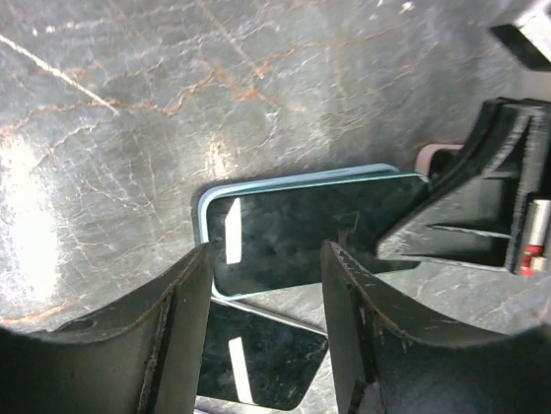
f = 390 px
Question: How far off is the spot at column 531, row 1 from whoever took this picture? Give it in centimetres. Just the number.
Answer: 21.0

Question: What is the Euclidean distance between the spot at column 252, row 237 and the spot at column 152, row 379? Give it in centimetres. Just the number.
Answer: 17.3

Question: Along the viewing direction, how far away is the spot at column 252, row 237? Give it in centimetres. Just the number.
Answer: 24.8

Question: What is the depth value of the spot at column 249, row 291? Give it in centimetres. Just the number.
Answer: 25.9

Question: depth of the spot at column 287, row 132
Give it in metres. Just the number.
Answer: 0.258

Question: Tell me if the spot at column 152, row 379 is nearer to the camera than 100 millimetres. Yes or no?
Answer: Yes.

